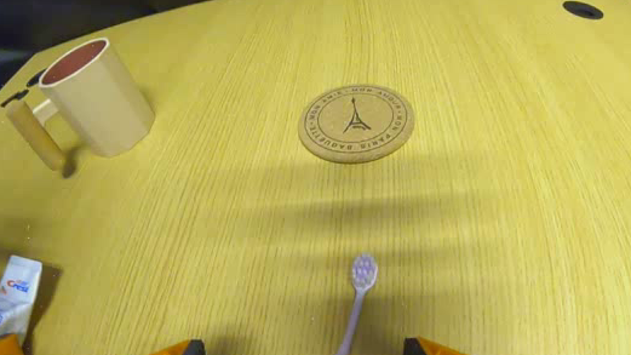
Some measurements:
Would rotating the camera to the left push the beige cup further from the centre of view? No
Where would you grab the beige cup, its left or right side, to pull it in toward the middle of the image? Right
